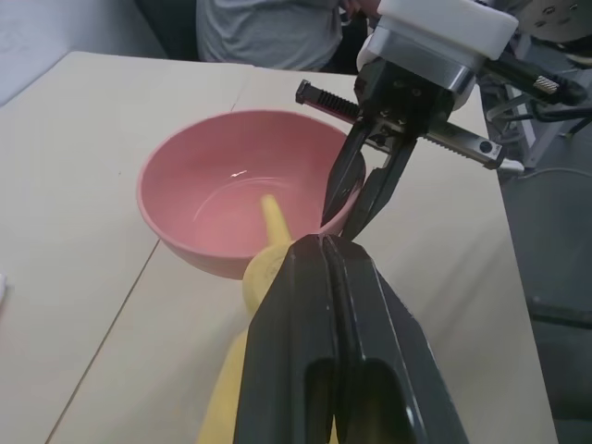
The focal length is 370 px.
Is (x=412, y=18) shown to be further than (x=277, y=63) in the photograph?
No

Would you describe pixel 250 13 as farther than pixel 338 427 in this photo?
Yes

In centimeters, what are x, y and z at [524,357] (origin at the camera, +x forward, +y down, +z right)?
(30.8, 11.5, 19.5)

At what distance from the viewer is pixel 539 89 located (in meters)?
0.144

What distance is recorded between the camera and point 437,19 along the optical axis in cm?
12.8

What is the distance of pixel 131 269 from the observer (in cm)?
37.0

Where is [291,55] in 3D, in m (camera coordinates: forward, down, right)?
(0.937, -0.435, -0.011)

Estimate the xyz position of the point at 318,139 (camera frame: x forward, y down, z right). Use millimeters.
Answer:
(241, -55, 15)

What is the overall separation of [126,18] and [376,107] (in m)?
0.883

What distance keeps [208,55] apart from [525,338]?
952 mm

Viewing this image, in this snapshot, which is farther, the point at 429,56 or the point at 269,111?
the point at 269,111

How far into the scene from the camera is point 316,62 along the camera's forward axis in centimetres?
94.8

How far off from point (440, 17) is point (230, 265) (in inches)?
5.23

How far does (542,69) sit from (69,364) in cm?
38.4

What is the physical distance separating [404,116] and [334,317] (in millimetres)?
140

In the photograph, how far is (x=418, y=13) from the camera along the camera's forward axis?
12.9 cm

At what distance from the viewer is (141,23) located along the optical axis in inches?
33.90

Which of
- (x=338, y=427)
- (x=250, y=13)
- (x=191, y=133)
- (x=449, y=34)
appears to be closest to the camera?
(x=338, y=427)

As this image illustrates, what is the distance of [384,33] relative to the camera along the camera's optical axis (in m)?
0.139

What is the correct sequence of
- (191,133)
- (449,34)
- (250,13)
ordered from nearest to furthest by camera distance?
(449,34)
(191,133)
(250,13)

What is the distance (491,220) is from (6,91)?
763mm

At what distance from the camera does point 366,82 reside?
0.580ft

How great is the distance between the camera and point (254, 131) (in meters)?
0.252
